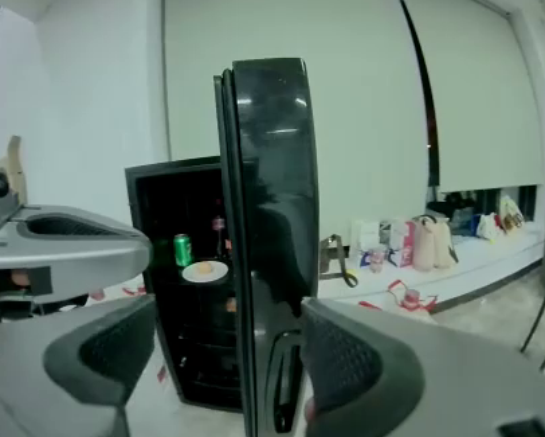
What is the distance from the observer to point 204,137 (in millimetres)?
1061

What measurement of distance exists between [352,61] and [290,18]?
1.536 feet

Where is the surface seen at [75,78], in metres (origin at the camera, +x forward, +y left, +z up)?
(0.732, 1.225, 0.897)

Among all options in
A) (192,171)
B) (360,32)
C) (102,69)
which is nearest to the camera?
(192,171)

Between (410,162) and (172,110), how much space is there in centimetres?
153.6

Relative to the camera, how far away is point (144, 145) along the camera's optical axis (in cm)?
87.7

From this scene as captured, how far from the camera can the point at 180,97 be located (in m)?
0.986

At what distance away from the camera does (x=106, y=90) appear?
0.789 meters

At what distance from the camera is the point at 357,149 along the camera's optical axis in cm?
118.3

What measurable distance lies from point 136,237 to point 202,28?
1.448 metres

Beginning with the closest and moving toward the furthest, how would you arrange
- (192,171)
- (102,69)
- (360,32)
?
(192,171), (102,69), (360,32)

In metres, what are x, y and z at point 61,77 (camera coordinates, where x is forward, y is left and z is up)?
(0.707, 1.391, 0.954)

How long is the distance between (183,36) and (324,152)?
1141mm

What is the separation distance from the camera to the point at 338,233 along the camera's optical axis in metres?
1.281

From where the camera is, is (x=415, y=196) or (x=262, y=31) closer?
(x=262, y=31)

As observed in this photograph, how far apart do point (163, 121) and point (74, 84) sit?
729 mm

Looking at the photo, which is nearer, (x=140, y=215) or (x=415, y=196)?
(x=140, y=215)

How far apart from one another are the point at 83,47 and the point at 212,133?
1123mm

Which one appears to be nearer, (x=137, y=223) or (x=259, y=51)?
(x=137, y=223)

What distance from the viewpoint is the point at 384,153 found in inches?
47.43

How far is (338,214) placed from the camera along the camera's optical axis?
125.4 centimetres

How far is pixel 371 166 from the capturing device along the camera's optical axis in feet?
3.979

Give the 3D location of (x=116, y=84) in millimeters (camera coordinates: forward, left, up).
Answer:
(787, 865, 771)
